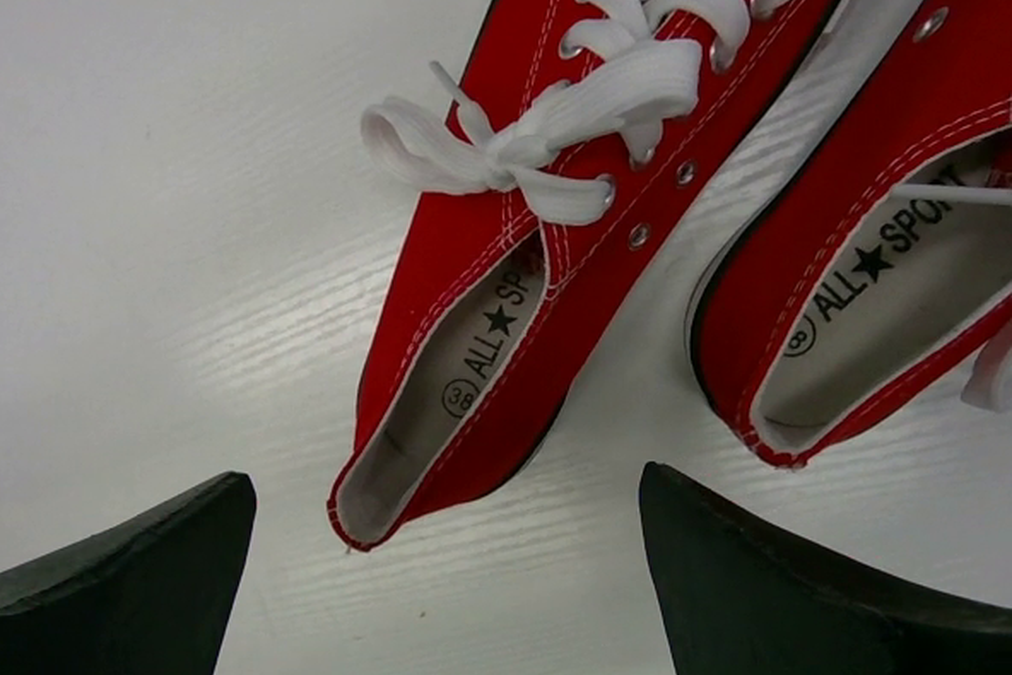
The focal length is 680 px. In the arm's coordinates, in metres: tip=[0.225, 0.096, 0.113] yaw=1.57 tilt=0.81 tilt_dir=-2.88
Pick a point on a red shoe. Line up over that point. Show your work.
Red shoe: pixel (558, 204)
Going straight down, the gripper lands at: (482, 455)
Error right in the picture ≈ 0.025 m
Error up in the picture ≈ 0.060 m
Picture right, in the arm's axes = (cos(yaw), sin(yaw)) = (cos(1.57), sin(1.57)) = (0.001, 1.000)
Picture up, in the arm's axes = (-sin(yaw), cos(yaw)) = (-1.000, 0.001)
Move = error right × picture right + error up × picture up = 0.025 × (0.001, 1.000) + 0.060 × (-1.000, 0.001) = (-0.060, 0.025) m
Target = tip + move = (0.225, 0.096) + (-0.060, 0.025) = (0.165, 0.121) m
Length of the move = √((-0.060)² + 0.025²) = 0.065 m
Lined up to begin with (within 0.02 m)? 0.065 ≥ 0.02, so no
